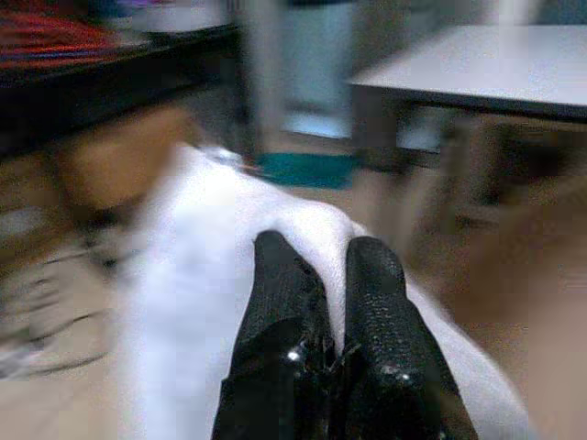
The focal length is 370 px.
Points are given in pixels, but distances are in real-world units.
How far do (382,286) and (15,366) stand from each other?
125.5cm

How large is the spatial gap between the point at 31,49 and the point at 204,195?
42.30 inches

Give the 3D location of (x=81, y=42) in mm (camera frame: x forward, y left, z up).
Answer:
(988, 568, 463)

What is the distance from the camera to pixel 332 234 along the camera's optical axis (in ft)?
0.266

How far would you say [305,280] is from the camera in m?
0.070

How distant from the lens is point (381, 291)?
67mm

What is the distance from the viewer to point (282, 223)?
88 mm

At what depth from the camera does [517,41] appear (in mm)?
869

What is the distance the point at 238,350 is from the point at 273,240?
2.8cm

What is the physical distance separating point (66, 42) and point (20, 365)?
85.3 cm

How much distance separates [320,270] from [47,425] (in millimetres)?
1115

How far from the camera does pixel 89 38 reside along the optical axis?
0.998 metres

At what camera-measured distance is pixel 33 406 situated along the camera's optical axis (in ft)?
3.031

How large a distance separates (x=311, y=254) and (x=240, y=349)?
0.079 ft

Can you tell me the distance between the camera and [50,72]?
98.1 cm

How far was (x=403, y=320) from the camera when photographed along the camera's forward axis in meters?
0.061

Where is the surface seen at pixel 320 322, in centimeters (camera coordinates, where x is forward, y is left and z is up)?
(6.3, -0.4, -1.8)

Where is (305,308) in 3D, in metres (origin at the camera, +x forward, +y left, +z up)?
(0.064, -0.002, -0.016)
